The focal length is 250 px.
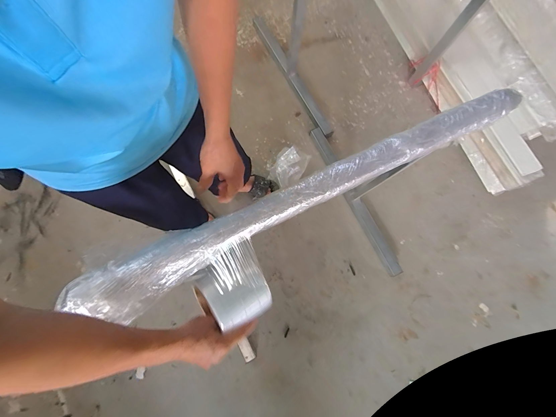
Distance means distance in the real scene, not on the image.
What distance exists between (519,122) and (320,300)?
1116mm

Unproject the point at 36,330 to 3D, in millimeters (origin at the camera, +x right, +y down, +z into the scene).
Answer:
(-229, 116, 234)

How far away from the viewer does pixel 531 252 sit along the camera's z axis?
1.053 m

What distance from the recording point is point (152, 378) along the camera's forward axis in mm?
1021

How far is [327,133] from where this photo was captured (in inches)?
49.22

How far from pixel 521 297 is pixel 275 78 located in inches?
59.64

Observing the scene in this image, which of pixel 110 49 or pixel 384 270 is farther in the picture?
pixel 384 270

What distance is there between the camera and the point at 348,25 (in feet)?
4.540

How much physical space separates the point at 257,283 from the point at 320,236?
2.509 ft

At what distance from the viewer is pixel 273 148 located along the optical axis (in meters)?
1.254

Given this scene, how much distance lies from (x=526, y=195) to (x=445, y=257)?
452mm

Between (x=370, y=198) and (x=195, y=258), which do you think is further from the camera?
(x=370, y=198)

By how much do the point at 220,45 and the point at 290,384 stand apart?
1.173 metres

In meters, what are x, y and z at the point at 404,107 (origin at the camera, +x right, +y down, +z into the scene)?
(0.653, -0.523, 1.275)

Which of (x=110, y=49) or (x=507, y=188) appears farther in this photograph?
(x=507, y=188)

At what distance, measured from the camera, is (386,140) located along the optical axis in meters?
0.414

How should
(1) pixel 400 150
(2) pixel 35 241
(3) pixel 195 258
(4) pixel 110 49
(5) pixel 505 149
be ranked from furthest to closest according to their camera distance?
(2) pixel 35 241, (5) pixel 505 149, (1) pixel 400 150, (3) pixel 195 258, (4) pixel 110 49

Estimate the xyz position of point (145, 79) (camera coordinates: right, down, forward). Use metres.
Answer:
(-0.137, -0.133, 0.254)

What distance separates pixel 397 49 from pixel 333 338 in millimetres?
1535

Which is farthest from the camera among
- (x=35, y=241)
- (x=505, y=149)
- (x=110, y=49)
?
(x=35, y=241)

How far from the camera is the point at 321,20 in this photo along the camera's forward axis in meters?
1.393

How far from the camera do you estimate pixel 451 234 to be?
1.118 meters

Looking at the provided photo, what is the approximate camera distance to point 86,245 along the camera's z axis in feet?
3.603
